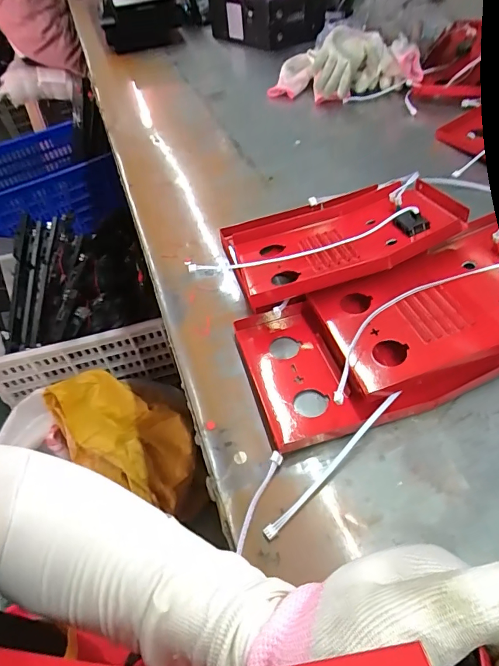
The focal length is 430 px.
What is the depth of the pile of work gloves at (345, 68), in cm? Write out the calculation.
Endpoints: (267, 91), (420, 54)
True span ≈ 29.5 cm
Span in pixels = √((420 − 267)² + (91 − 54)²) = 157 px
Distance from the camera = focal length × true span ÷ span in pixels = 430 × 29.5 ÷ 157 = 80.8 cm
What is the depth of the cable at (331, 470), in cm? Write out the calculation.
Endpoints: (401, 393), (265, 538)
True span ≈ 15.9 cm
Span in pixels = √((401 − 265)² + (538 − 393)²) = 199 px
Distance from the camera = focal length × true span ÷ span in pixels = 430 × 15.9 ÷ 199 = 34.4 cm
